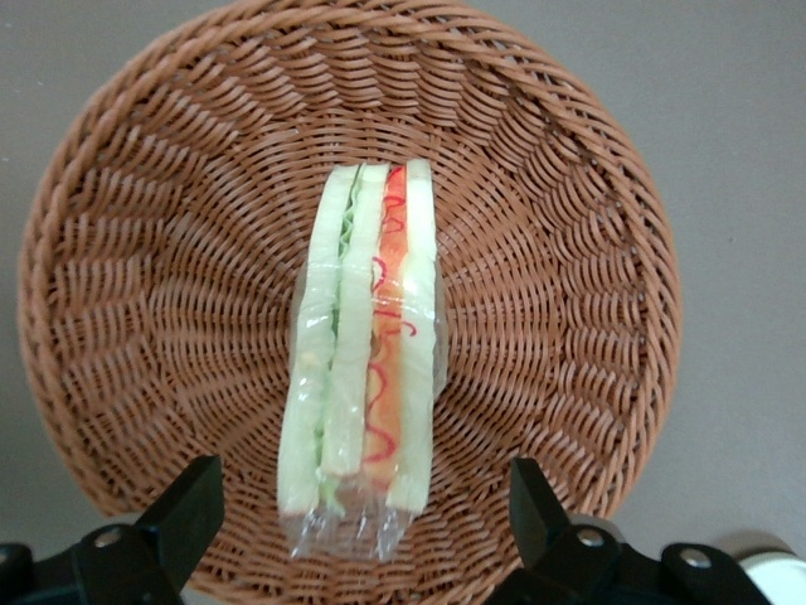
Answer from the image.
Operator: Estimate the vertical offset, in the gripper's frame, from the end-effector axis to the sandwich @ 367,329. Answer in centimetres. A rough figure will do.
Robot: Up by 4 centimetres.
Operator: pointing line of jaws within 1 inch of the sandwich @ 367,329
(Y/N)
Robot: N.
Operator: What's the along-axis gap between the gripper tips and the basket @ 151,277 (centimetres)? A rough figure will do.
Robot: Roughly 10 centimetres.
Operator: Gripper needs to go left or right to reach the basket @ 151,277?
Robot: Left.
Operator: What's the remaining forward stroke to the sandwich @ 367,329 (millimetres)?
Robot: Roughly 8 millimetres.
